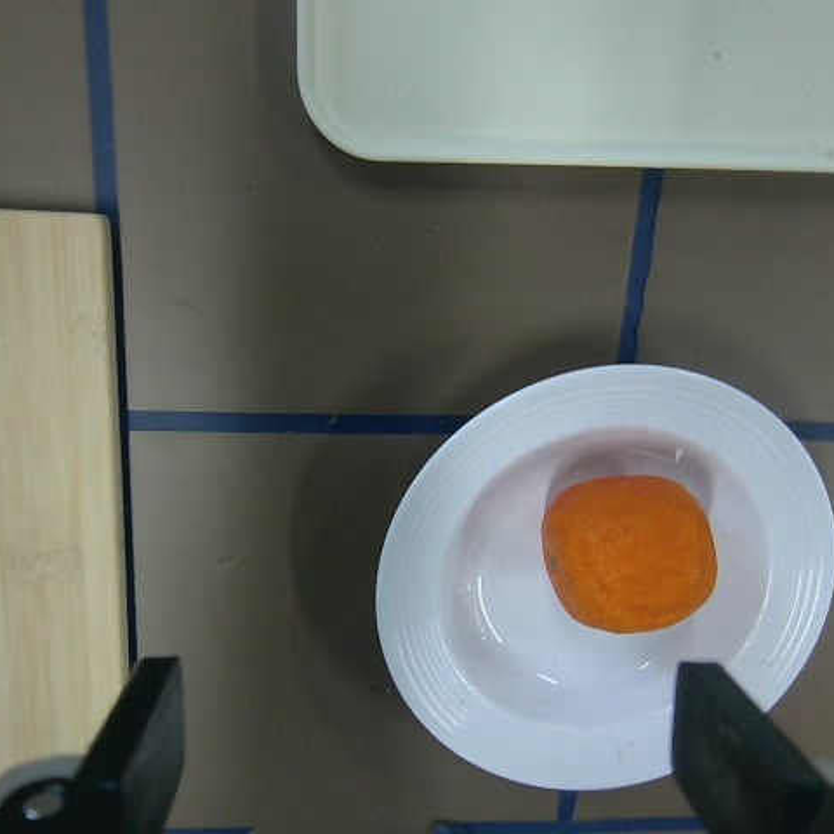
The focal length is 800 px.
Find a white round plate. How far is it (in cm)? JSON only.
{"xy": [553, 702], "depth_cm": 42.0}
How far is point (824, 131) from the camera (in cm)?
36.0
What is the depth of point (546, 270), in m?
0.373
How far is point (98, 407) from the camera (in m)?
0.374
